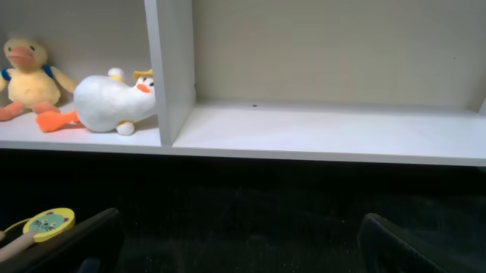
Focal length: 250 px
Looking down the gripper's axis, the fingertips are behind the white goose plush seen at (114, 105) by 228 millimeters.
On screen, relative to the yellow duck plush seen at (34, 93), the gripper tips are lower.
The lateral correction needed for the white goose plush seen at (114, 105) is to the left.
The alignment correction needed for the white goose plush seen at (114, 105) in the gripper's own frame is 170 millimeters left and 40 millimeters down.
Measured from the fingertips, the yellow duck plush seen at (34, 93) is 436 millimeters away.
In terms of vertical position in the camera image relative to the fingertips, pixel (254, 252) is further down.
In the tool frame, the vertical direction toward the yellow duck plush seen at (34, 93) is down.
